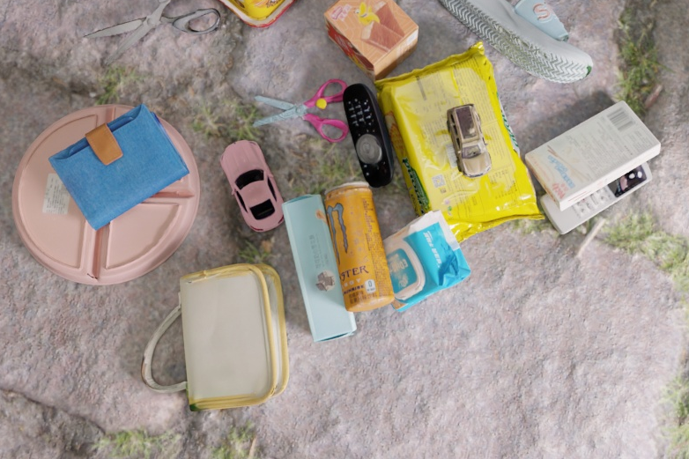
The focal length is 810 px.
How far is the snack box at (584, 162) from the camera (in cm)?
105.2
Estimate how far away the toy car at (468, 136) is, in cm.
98.4
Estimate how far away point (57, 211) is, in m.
0.99
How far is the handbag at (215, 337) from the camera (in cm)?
97.7
